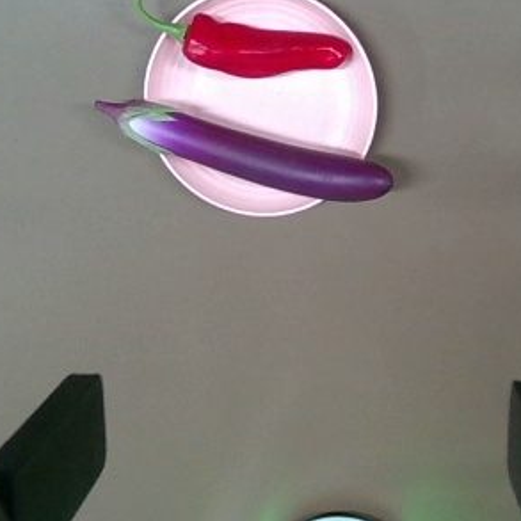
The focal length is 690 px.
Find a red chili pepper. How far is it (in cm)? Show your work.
Location: (232, 47)
Edges: (156, 28), (337, 67)
Apparent span = √((337 − 156)² + (67 − 28)²) = 185 px
Physical span ≈ 14.9 cm
Distance from the camera = focal length × physical span / apparent span = 690 × 14.9 / 185 = 55.6 cm
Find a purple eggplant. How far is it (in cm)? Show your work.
Location: (280, 166)
Edges: (113, 117), (384, 192)
Apparent span = √((384 − 113)² + (192 − 117)²) = 281 px
Physical span ≈ 22.6 cm
Distance from the camera = focal length × physical span / apparent span = 690 × 22.6 / 281 = 55.5 cm
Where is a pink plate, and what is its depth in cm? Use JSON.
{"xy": [322, 109], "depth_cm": 59.8}
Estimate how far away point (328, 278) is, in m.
0.643
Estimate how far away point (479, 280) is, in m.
0.637
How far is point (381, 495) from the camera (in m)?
0.699
